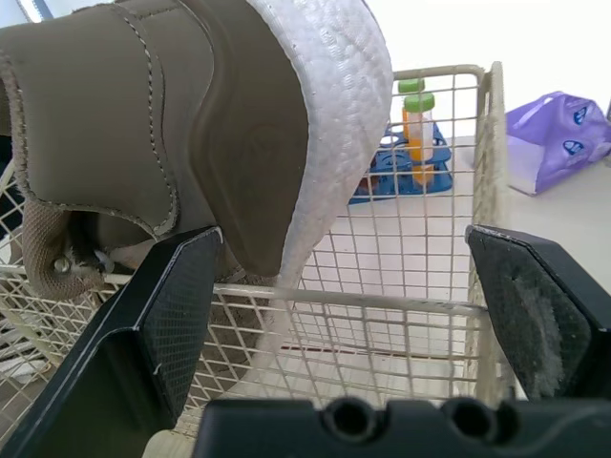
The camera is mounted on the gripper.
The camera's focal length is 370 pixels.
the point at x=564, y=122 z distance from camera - 40.6 cm.
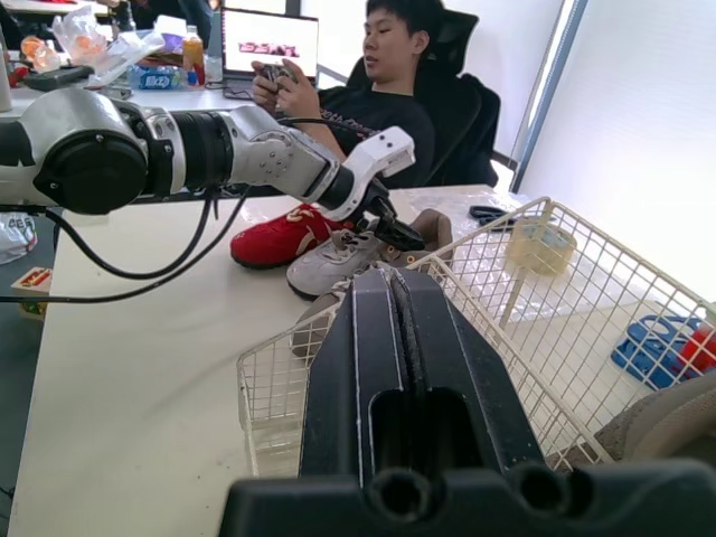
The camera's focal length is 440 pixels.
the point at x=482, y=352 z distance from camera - 7.1 cm.
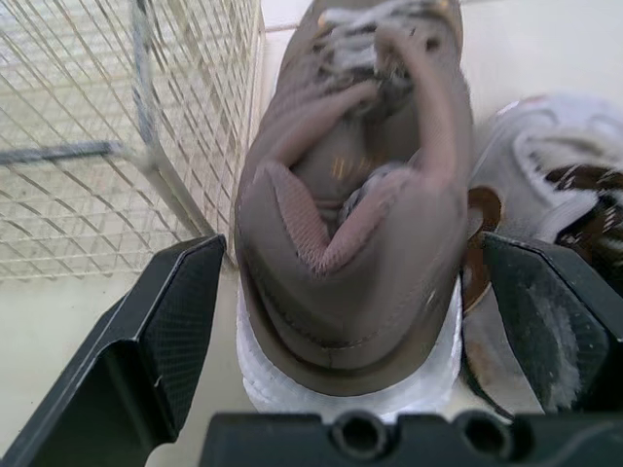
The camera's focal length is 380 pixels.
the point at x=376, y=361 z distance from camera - 8.3 cm.
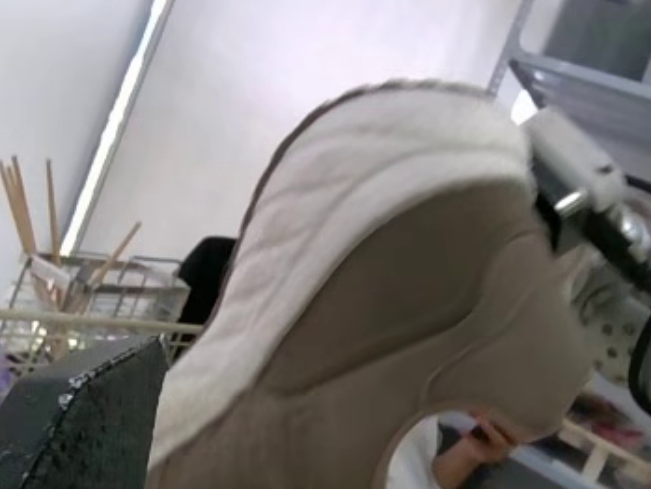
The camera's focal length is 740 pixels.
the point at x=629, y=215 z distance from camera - 32.2 cm.
